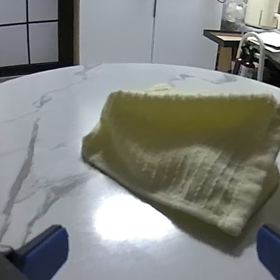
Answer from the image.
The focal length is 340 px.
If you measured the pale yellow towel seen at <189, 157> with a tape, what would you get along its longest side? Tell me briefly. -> Probably 6.6 inches.
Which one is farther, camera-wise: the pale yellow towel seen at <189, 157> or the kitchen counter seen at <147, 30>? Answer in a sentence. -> It's the kitchen counter.
